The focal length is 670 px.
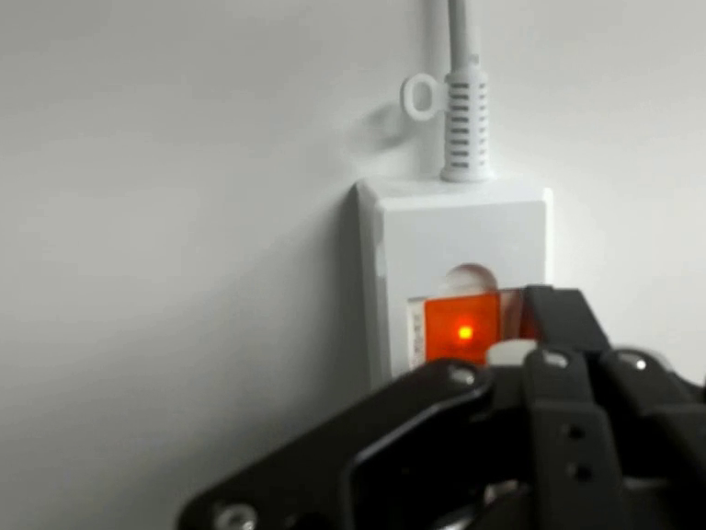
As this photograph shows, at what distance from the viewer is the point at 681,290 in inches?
8.90

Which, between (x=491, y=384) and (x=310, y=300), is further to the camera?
(x=310, y=300)

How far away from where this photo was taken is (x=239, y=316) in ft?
0.69

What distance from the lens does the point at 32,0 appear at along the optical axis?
0.18 meters

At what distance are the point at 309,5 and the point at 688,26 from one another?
0.12 metres

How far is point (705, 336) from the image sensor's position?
233 mm

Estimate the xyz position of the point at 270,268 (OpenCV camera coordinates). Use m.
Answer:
(-0.024, 0.001, 0.208)

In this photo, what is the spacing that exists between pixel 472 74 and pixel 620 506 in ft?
0.42

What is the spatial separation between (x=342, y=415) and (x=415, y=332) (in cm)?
7.8

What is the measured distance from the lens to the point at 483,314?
18.5cm

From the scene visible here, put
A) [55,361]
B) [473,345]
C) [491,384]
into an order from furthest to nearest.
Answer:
1. [55,361]
2. [473,345]
3. [491,384]

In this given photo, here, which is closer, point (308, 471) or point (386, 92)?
point (308, 471)

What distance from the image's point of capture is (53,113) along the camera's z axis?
188 millimetres

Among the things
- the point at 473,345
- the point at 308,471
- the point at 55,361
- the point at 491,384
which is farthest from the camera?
the point at 55,361

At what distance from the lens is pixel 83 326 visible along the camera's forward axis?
206 mm

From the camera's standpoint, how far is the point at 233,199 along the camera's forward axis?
200 mm

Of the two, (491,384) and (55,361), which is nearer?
(491,384)

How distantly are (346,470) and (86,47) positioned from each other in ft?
0.46

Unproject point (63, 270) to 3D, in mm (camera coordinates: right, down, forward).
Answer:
(-80, 1, 201)

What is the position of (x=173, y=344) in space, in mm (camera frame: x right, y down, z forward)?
(-53, 24, 211)

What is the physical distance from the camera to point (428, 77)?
182 mm

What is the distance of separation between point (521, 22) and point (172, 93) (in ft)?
0.33

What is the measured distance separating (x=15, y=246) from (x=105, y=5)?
2.74 inches
